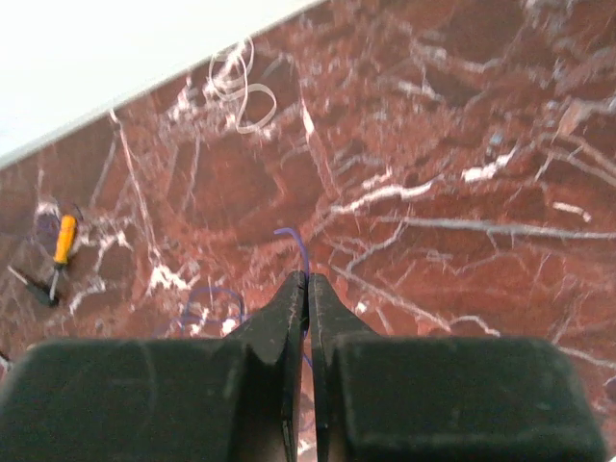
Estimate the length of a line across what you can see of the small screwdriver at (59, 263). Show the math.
True size: about 13.3 cm
Opposite edges: (52, 298), (70, 215)
Apparent size = sqrt((70 - 52)^2 + (298 - 215)^2) = 85 px
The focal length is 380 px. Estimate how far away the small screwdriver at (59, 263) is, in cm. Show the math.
Distance = focal length * true size / apparent size = 380 * 13.3 / 85 = 59.5 cm
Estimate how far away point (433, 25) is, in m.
0.414
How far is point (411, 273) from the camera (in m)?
0.388
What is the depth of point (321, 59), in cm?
46.4
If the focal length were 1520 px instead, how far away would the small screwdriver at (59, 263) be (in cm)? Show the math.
Distance = focal length * true size / apparent size = 1520 * 13.3 / 85 = 237.8 cm
